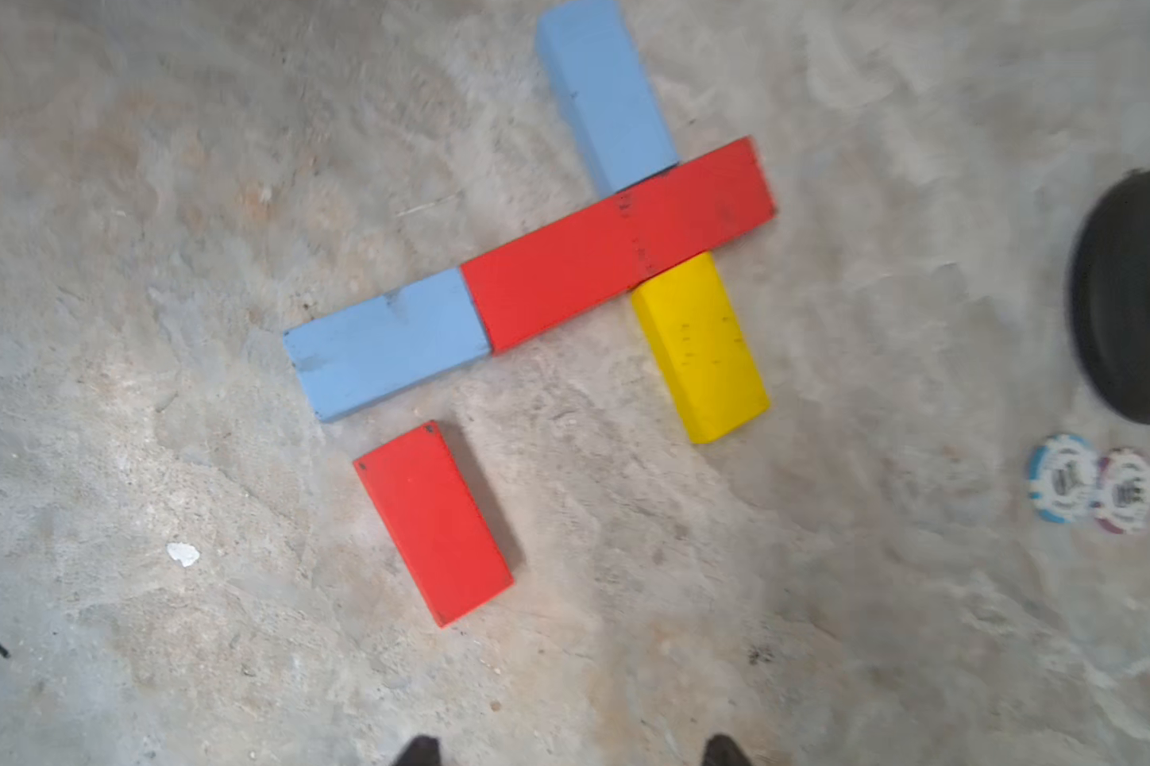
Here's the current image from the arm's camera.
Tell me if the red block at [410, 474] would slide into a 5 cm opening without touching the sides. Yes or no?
Yes
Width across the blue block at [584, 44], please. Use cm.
3.3
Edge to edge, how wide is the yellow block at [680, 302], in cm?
3.3
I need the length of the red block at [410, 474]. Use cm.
5.9
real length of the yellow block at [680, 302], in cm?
6.1
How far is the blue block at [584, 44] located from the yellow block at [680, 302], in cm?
9.0
